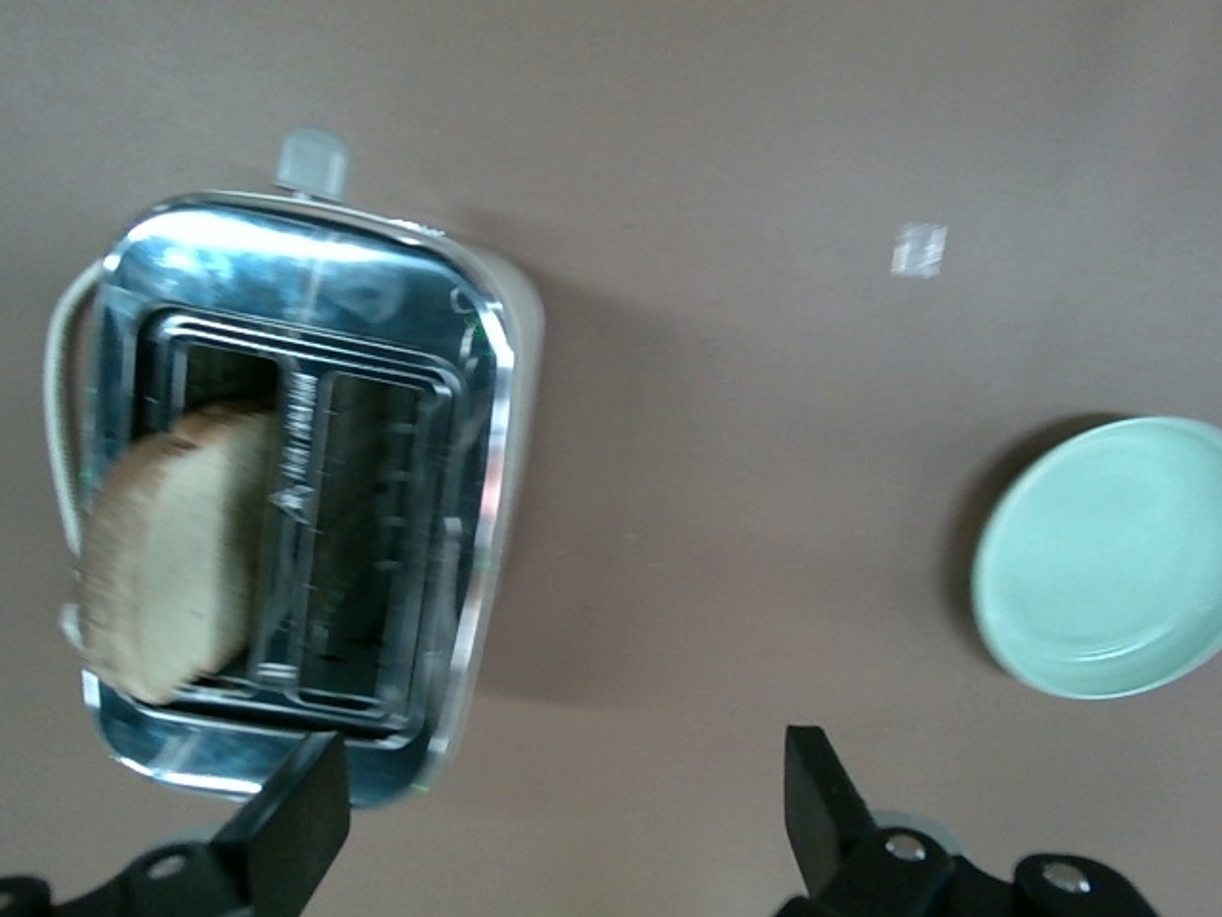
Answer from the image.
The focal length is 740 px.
So how far is the plate near <1096, 572> from the slice near <172, 539>? Give it in centimeters.
Answer: 54.2 centimeters
Measure the slice for me, longest side. Give it in centimeters.
Answer: 10.3 centimeters
